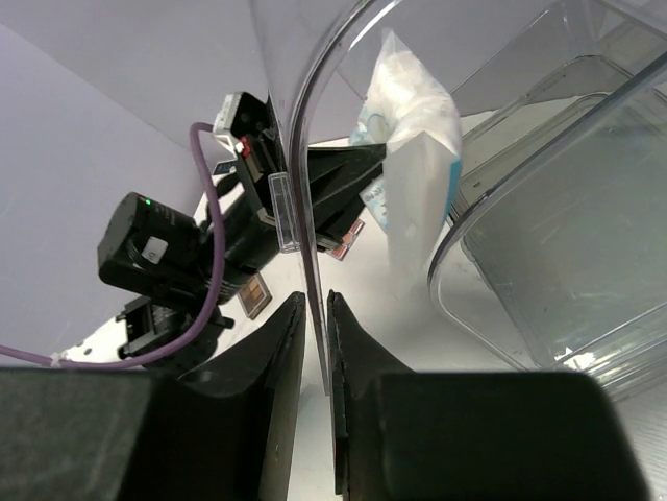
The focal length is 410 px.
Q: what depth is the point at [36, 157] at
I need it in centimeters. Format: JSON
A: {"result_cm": 76}
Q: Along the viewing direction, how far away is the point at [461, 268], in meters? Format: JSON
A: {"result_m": 0.46}
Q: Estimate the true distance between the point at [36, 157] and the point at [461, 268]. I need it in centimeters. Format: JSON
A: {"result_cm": 79}
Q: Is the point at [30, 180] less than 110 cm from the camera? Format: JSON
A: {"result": true}
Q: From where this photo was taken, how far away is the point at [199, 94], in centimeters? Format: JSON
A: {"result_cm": 73}
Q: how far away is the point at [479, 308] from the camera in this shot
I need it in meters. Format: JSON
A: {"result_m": 0.43}
